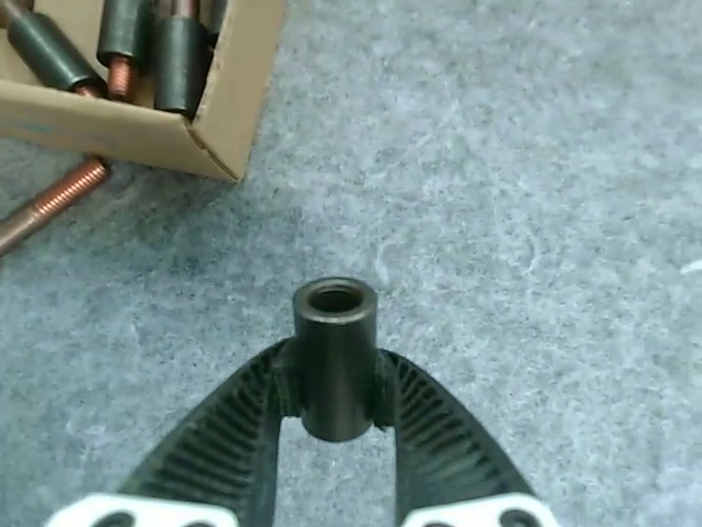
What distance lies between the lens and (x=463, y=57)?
18.1 centimetres

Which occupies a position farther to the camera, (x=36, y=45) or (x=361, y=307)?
(x=36, y=45)

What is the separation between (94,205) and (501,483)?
0.167 m

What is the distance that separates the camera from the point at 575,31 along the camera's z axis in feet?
0.589

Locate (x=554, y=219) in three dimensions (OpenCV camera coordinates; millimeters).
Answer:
(66, -16, 172)

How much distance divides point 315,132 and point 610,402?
13.7cm

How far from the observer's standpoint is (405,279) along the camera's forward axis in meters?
0.172

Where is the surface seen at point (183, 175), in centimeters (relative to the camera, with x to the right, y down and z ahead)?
(-6.6, -3.2, 18.1)

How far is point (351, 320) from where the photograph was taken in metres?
0.105

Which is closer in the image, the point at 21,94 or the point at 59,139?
the point at 21,94

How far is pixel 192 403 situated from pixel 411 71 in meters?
0.141

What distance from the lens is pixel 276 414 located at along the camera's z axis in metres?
0.105

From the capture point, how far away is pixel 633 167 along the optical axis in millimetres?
172

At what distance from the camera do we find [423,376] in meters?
0.114

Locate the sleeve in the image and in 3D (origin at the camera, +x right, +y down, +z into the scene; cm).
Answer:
(335, 331), at (-0.6, 1.4, 10.5)

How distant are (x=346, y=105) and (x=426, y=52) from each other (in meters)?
0.035

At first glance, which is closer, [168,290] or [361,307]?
[361,307]

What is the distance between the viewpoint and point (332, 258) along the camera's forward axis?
174mm
